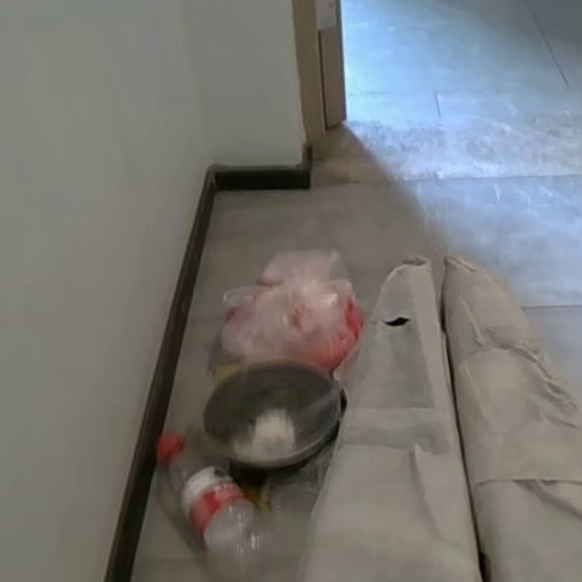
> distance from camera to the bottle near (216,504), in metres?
about 0.850m
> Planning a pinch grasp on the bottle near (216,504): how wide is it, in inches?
about 2.5in
